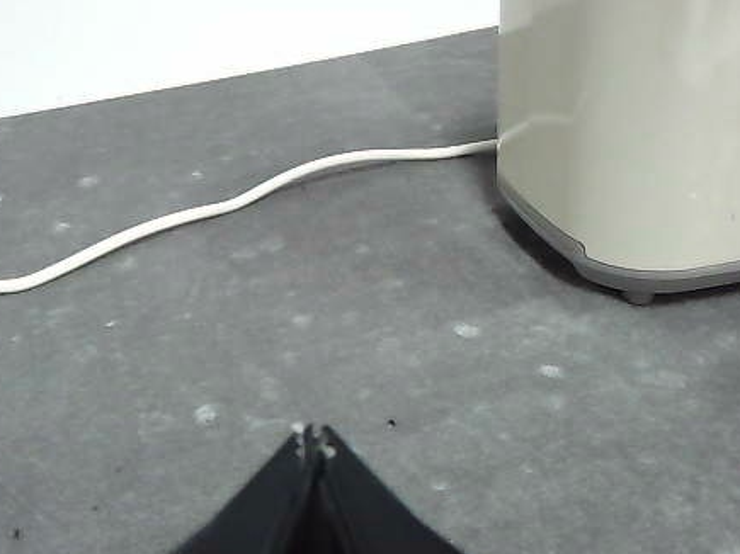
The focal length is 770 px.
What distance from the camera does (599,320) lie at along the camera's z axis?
361mm

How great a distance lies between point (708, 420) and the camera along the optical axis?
30.1 centimetres

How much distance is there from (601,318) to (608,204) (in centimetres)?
5.3

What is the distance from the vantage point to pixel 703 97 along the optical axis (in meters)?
0.308

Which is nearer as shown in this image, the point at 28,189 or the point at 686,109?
the point at 686,109

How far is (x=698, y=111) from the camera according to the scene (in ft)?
1.019

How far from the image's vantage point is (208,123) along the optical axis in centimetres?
63.7

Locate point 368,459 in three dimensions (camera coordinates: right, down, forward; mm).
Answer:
(-1, 70, 295)

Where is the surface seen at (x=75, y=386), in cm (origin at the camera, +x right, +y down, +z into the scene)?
(-13.6, 5.1, 34.7)

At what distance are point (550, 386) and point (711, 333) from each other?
0.079m

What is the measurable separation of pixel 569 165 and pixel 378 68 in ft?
1.344

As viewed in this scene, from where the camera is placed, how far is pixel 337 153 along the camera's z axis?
0.561 m

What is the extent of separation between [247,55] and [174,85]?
7.7 cm

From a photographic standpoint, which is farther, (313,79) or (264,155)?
(313,79)

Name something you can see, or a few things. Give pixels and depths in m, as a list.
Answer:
- toaster (676, 77): 0.305 m

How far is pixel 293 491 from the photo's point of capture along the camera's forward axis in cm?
10.4

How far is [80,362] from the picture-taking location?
362 millimetres

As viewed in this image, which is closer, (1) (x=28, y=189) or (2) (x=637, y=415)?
(2) (x=637, y=415)
